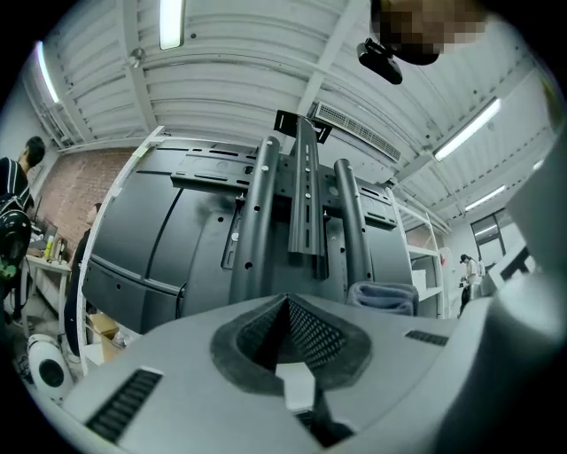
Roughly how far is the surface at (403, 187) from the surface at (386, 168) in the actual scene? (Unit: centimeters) 66.0
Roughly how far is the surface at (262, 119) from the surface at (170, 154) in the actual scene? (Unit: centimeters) 148.2
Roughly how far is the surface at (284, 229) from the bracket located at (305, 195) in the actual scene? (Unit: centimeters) 9.5
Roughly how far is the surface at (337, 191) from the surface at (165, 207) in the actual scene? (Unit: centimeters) 48.6
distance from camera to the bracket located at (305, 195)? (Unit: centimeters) 31.2
